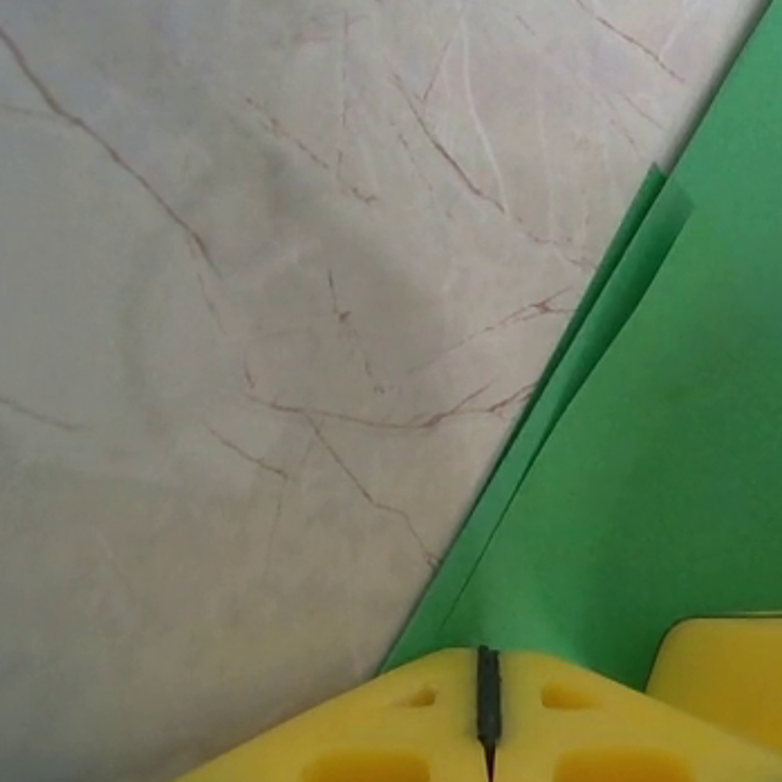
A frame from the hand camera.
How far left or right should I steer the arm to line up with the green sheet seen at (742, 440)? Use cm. 3.6 centimeters to the right
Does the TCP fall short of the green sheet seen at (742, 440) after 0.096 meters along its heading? no
